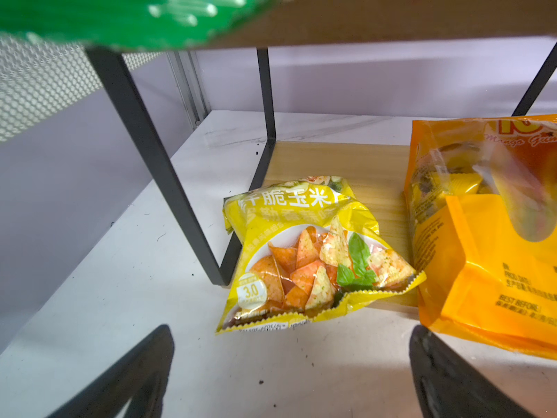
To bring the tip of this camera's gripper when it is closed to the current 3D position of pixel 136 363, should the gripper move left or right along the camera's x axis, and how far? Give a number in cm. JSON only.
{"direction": "left", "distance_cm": 5.0}

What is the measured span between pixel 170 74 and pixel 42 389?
36.1 cm

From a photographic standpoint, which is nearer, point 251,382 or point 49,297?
point 251,382

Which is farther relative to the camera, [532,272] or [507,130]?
[507,130]

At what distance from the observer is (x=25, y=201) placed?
0.217 meters

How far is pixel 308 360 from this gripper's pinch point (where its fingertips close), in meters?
0.080

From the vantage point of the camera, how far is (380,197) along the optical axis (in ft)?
0.784

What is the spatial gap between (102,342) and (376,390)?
0.647 ft

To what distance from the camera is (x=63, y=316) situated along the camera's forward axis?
0.678 feet

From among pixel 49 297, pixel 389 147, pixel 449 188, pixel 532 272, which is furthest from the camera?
pixel 389 147

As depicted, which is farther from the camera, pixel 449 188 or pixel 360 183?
pixel 360 183

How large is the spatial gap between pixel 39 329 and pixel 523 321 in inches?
12.79

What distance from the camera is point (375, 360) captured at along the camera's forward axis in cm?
15.2

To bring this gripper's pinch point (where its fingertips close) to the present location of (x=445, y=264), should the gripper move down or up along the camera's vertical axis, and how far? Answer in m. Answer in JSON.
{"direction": "up", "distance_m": 0.021}

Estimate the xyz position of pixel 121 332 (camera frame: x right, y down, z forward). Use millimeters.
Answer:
(-119, 88, 189)

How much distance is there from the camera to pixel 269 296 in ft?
0.438

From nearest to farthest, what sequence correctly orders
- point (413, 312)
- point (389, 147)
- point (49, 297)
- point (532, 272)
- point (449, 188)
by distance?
point (532, 272) < point (449, 188) < point (413, 312) < point (49, 297) < point (389, 147)

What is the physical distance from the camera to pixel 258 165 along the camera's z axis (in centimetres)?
30.5

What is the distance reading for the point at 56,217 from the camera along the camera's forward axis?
0.238 metres

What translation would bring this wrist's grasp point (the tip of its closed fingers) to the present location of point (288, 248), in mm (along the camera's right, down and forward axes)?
(1, -27, 49)

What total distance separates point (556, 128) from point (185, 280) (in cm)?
29.9

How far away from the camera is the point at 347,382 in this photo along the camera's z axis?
0.147 metres

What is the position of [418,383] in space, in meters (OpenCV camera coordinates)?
(0.053, 0.062, 0.086)

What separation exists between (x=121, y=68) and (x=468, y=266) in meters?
0.168

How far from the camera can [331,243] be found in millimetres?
150

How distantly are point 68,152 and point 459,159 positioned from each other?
34.5cm

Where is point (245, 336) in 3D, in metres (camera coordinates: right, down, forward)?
(-0.023, 0.086, 0.174)
